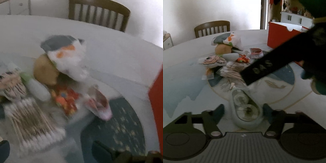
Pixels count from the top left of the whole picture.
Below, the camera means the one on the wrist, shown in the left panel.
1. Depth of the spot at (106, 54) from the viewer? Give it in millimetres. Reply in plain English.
Estimated at 376 mm.
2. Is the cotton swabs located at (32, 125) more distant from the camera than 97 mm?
yes
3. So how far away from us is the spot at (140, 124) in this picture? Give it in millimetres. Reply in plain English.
226 mm.
